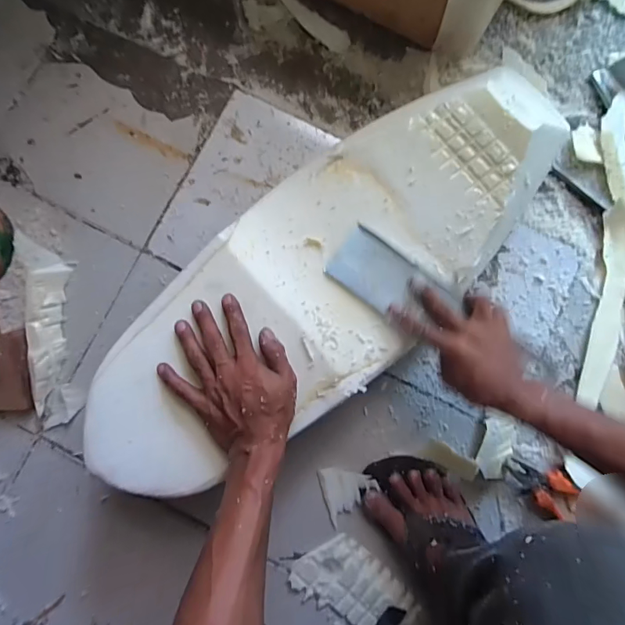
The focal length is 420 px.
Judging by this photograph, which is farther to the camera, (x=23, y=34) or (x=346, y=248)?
(x=23, y=34)

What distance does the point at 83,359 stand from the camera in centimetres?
62.4

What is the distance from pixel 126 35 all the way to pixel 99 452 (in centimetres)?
63.9

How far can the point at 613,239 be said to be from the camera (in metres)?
0.60

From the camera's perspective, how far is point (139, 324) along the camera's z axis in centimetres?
49.6

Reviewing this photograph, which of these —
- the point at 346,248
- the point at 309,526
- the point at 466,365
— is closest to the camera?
the point at 466,365

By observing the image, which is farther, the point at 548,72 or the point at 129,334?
the point at 548,72

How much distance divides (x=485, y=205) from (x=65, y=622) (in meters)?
0.77

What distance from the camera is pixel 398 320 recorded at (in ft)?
1.64

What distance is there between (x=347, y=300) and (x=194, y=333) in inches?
7.19

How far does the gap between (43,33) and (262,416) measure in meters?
0.70

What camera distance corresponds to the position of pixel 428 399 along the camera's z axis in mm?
607

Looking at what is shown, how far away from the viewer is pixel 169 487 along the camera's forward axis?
18.74 inches

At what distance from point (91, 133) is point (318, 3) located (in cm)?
42.0

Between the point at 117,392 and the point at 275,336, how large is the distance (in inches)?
7.39

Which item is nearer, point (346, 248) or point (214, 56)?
point (346, 248)

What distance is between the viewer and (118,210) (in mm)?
636

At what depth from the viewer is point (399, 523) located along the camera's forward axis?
567mm

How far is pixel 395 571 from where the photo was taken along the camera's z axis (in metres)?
0.59

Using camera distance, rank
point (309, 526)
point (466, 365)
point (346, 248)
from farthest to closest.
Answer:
1. point (309, 526)
2. point (346, 248)
3. point (466, 365)

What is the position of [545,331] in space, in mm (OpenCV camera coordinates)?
(339, 26, 607)

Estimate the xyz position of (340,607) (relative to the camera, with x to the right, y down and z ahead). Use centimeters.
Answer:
(3.9, 39.2, 59.3)

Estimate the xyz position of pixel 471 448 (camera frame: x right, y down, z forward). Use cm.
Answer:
(22.2, 18.7, 59.6)
